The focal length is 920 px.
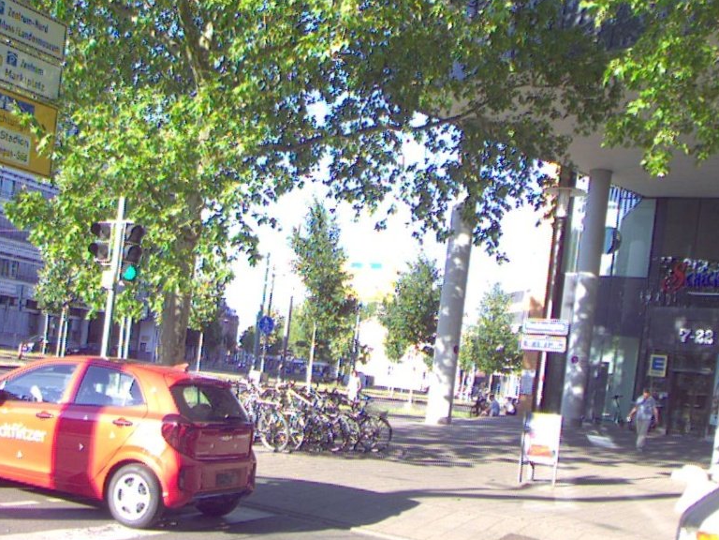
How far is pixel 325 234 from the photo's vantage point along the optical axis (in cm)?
3888

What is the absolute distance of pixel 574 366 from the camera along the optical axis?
119 feet

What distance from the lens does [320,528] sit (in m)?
9.58

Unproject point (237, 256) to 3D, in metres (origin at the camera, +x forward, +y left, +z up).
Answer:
(17.02, 2.27, 0.24)

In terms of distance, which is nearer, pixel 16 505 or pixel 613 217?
pixel 16 505

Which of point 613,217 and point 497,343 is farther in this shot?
point 497,343

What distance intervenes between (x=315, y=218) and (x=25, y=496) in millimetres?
30151

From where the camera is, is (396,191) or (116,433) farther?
(396,191)

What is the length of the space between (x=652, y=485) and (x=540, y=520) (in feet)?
32.2

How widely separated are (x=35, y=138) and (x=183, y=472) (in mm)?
9095

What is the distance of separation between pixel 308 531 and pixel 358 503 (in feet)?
6.33

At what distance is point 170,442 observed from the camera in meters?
8.05

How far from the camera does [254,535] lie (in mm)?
8658

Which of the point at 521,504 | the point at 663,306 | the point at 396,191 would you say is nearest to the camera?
the point at 521,504

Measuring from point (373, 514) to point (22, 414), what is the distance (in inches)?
165

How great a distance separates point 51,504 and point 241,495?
1.92m

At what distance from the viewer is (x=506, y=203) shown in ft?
77.2

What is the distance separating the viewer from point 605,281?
4110 centimetres

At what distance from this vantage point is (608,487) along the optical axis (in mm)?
18075

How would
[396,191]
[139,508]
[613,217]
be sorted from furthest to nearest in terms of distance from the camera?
1. [613,217]
2. [396,191]
3. [139,508]

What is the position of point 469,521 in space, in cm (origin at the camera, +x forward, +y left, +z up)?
(1072, -126, -281)

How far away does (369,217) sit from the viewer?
720 inches

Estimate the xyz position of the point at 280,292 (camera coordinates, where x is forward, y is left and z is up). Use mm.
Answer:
(53106, 4606, -1243)
